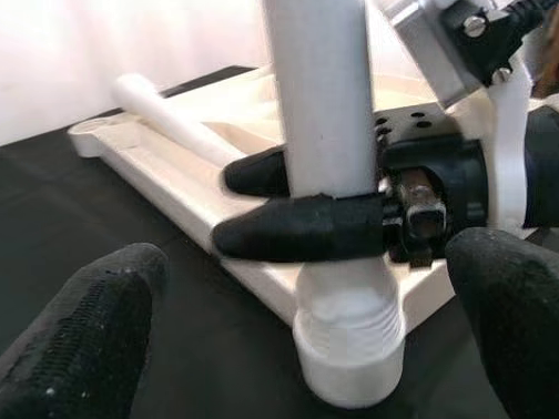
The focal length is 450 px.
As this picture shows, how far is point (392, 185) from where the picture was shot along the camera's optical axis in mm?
169

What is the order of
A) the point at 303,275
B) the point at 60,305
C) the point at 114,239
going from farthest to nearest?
the point at 114,239, the point at 303,275, the point at 60,305

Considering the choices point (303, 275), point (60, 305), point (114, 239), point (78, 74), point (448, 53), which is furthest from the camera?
point (78, 74)

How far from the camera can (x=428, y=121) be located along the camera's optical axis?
0.181 metres

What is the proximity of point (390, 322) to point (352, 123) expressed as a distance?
106 mm

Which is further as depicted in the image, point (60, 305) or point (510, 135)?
point (510, 135)

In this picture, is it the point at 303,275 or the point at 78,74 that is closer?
the point at 303,275

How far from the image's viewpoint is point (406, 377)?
0.261m

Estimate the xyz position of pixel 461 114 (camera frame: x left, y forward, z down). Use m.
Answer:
(-0.069, 0.170, -0.036)

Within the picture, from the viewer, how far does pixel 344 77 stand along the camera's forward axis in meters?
0.150

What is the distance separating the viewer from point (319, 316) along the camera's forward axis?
0.697 ft

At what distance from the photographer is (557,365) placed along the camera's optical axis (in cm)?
6.5

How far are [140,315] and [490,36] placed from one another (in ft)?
0.412

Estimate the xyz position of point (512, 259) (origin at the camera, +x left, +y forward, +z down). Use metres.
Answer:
(-0.041, 0.079, 0.009)

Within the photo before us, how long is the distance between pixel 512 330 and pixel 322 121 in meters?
0.098

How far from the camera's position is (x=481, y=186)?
16.2cm

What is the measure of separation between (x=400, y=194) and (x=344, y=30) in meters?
0.059

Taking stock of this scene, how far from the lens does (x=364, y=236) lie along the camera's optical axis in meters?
0.159

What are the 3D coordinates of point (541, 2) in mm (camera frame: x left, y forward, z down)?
(-79, 134, -62)

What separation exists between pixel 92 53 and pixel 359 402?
656 mm

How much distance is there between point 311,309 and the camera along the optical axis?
21.6cm

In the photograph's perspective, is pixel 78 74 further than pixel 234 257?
Yes

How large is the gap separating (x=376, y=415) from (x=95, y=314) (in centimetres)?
21.5
